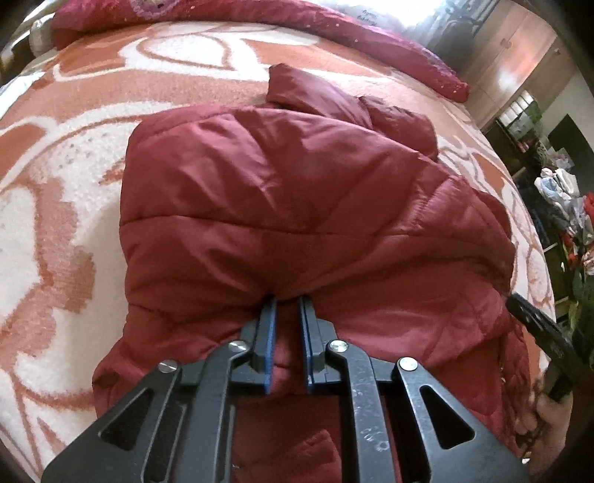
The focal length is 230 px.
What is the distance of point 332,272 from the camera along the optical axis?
11.5cm

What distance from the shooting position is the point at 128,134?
0.618 feet

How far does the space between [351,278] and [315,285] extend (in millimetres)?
21

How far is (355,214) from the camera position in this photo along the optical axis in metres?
0.11

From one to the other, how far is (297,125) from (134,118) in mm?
222

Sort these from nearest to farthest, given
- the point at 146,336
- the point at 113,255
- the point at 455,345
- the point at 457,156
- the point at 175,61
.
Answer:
the point at 146,336 < the point at 455,345 < the point at 113,255 < the point at 175,61 < the point at 457,156

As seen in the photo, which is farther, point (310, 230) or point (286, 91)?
point (286, 91)

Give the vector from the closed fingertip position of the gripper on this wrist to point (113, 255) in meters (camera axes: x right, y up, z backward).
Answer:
(-0.132, 0.026, -0.008)

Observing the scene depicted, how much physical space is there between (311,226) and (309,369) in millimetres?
66

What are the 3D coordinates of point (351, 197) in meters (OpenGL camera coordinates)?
(0.034, 0.024, -0.114)

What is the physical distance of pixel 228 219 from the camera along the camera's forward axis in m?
0.10

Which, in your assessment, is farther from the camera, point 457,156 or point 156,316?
point 457,156

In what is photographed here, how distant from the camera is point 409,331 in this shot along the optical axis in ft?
0.38

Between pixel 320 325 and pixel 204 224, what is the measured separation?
69 millimetres

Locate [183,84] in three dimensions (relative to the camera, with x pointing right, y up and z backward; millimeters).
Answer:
(-146, 226, -243)

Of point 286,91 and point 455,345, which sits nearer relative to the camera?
point 455,345

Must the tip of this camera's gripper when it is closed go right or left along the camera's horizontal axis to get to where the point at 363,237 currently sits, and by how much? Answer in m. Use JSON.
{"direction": "right", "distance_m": 0.041}

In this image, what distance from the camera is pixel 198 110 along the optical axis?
119 mm

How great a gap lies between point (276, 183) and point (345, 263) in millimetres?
53

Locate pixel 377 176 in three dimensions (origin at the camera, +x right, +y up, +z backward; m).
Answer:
(0.051, 0.038, -0.117)

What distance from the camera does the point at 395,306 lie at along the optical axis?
12.2 cm

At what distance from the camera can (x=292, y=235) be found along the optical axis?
11.0cm

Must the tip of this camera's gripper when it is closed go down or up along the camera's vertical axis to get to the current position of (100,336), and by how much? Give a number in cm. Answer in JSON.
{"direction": "down", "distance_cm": 3.2}

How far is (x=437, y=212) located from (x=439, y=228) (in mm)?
10

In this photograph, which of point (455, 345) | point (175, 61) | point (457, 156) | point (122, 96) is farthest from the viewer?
point (457, 156)

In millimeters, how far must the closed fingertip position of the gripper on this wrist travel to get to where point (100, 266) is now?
144

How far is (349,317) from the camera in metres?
0.12
